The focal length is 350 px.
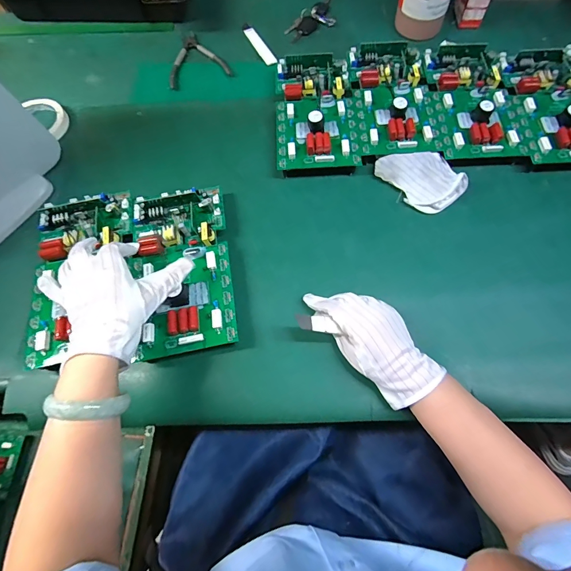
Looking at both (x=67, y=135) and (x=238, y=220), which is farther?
(x=67, y=135)

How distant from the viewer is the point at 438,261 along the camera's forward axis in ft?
1.54

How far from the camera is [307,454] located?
0.47 m

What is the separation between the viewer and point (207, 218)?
1.609ft

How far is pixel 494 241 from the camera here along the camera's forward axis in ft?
1.55

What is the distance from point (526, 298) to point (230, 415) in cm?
41.6

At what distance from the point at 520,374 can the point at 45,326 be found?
1.916 ft

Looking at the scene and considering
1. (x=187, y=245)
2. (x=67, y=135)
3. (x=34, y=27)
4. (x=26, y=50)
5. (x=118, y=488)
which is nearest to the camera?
(x=118, y=488)

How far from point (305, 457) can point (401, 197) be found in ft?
1.24

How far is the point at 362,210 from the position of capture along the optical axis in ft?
1.65

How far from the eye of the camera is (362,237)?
0.49 meters

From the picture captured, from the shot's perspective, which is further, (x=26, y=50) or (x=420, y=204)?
(x=26, y=50)

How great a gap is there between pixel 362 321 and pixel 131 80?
0.61 m

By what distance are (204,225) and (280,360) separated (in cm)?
20.0

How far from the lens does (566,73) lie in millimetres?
490

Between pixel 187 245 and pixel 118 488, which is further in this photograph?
pixel 187 245

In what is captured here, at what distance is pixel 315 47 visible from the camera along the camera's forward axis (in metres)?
0.61

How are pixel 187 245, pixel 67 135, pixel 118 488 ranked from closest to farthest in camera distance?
pixel 118 488 → pixel 187 245 → pixel 67 135

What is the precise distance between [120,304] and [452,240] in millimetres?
425

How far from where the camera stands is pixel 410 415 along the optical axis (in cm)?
40.5

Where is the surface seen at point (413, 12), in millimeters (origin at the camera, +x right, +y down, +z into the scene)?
(227, -483, 555)

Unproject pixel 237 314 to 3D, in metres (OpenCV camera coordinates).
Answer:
(-0.060, 0.035, 0.466)

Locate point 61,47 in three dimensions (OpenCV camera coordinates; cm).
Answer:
(-43.7, -47.1, 67.4)
